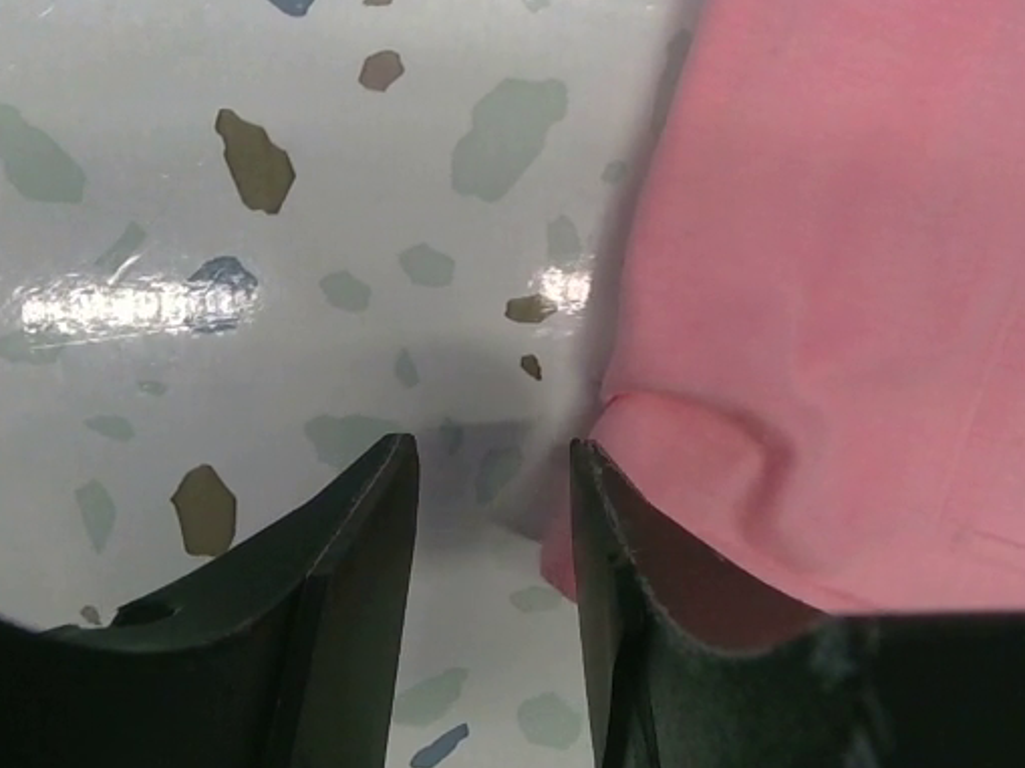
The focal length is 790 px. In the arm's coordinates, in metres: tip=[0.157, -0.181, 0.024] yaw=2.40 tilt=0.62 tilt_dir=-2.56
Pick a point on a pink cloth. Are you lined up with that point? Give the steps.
Pink cloth: at (887, 379)
Going straight down, the gripper lands at: (480, 422)
Gap right in the picture ≈ 0.091 m
Gap up in the picture ≈ 0.006 m
Picture right, in the arm's axes = (cos(yaw), sin(yaw)) = (cos(2.40), sin(2.40)) = (-0.737, 0.675)
Picture up, in the arm's axes = (-sin(yaw), cos(yaw)) = (-0.675, -0.737)
Move = gap right × picture right + gap up × picture up = 0.091 × (-0.737, 0.675) + 0.006 × (-0.675, -0.737) = (-0.071, 0.057) m
Goal = tip + move = (0.157, -0.181) + (-0.071, 0.057) = (0.086, -0.124) m
Distance to move = √((-0.071)² + 0.057²) = 0.091 m
Lined up (within 0.02 m)? 0.091 ≥ 0.02, so no
